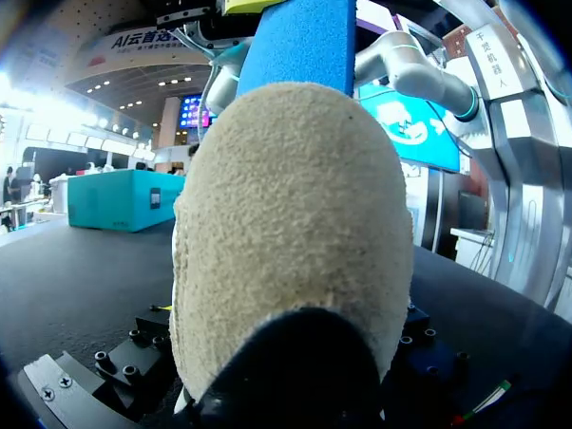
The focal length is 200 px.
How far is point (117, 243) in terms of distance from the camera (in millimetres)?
266

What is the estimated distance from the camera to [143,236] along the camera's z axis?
33.1 cm

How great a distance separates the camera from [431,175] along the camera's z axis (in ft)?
5.292

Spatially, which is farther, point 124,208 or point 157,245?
point 124,208

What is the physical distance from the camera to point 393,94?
1.322m

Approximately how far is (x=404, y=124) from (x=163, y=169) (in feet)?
17.443

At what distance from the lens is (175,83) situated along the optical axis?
14.478 ft

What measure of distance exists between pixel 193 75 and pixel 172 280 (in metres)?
6.592

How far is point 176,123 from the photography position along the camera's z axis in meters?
4.777

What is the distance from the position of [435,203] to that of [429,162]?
51.2cm

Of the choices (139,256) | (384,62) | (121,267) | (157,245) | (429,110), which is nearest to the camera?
(121,267)

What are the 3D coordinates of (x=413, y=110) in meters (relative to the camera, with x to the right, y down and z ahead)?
(1.106, -0.913, 1.315)

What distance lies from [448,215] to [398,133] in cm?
102.6

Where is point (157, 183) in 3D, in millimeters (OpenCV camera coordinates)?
(-338, -84, 448)

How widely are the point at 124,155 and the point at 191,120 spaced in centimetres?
216.7

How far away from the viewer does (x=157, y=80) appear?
163.66 inches

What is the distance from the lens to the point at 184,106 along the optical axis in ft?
15.722

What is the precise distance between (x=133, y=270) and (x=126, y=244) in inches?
5.04

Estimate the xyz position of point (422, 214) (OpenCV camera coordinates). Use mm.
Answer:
(1430, -17, 1764)

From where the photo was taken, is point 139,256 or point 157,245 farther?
point 157,245

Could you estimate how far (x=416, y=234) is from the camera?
189.4 cm

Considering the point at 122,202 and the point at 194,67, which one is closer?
the point at 122,202

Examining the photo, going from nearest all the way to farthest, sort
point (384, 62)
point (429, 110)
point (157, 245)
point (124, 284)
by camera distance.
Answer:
point (124, 284) → point (157, 245) → point (384, 62) → point (429, 110)
